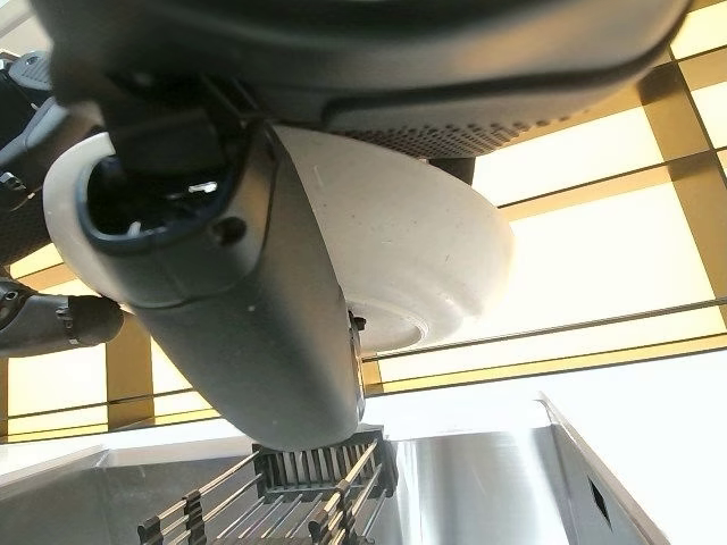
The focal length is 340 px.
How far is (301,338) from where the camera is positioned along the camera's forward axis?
7.9cm

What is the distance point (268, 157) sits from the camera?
5.9 cm

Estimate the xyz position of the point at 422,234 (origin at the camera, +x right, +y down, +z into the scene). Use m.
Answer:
(0.019, -0.015, 0.102)

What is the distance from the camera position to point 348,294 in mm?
116

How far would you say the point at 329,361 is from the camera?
0.092 meters

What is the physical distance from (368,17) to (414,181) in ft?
0.166

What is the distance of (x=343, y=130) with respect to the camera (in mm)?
65

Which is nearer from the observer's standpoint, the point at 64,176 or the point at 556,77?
the point at 556,77

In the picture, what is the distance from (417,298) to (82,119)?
0.505 ft

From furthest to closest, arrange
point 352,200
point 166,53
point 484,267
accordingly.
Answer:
point 484,267, point 352,200, point 166,53

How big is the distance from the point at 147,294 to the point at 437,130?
6.2 cm

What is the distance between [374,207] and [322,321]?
0.111 ft

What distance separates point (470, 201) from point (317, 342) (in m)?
0.060

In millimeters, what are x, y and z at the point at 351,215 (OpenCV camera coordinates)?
(-2, -19, 92)

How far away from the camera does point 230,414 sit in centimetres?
9.5

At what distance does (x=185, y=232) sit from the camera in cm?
5.1

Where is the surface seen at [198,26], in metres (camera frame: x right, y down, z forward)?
(-0.019, -0.031, 0.041)

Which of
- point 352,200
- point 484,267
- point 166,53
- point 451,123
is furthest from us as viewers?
point 484,267

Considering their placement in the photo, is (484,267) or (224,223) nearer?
(224,223)

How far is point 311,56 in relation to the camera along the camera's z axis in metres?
0.045

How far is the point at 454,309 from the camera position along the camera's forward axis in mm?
137
